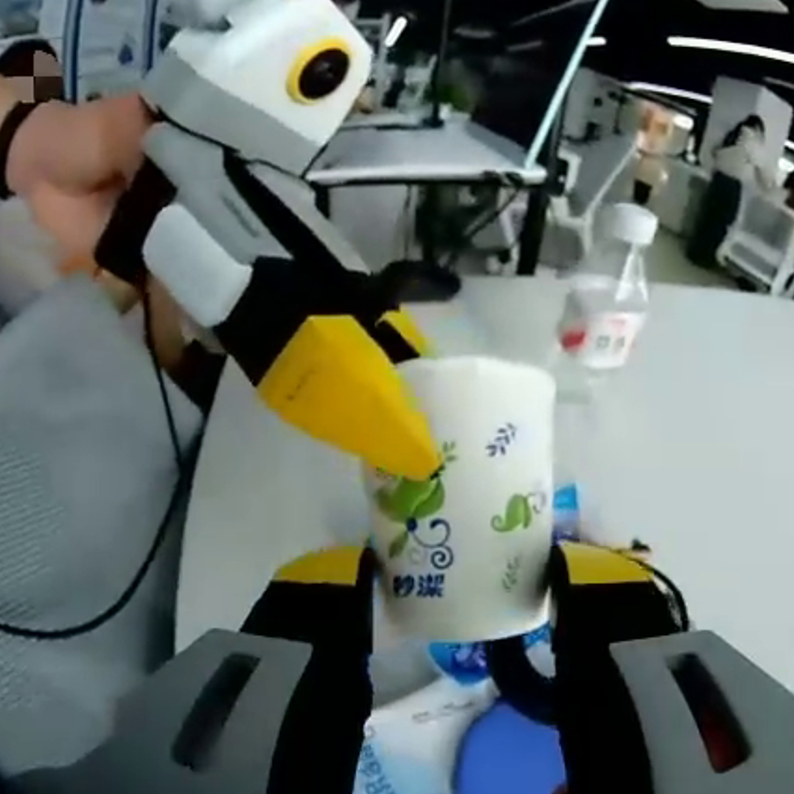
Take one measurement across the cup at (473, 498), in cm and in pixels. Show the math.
True size ≈ 5.3 cm
Endpoints: (367, 496), (550, 500)
Size in pixels = √((550 − 367)² + (500 − 496)²) = 183 px
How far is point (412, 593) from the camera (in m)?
0.092
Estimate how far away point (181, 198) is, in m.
0.075
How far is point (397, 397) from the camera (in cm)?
9.8
